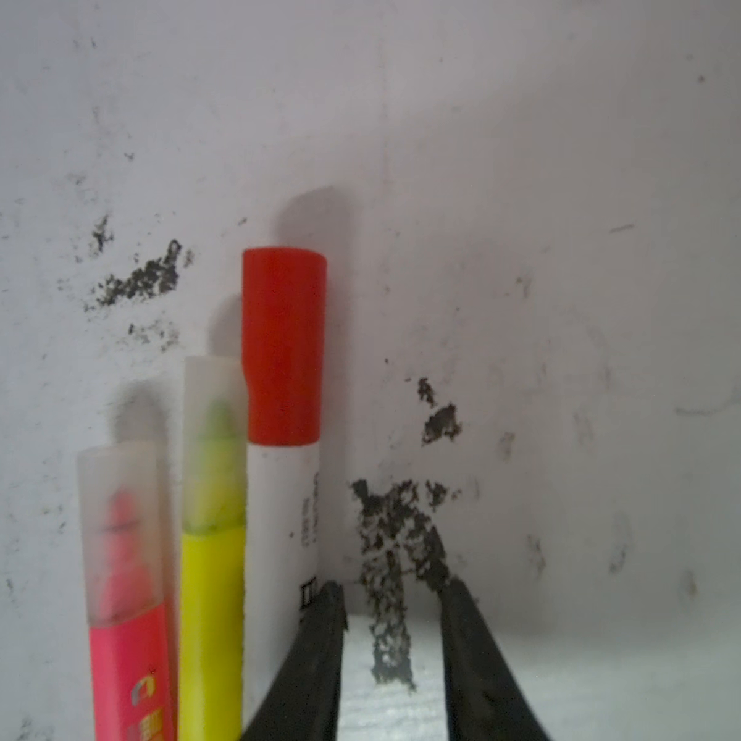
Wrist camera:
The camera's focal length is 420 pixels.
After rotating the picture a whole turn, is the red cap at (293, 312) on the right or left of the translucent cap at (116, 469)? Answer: right
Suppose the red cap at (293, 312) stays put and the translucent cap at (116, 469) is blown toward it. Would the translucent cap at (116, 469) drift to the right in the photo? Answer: yes
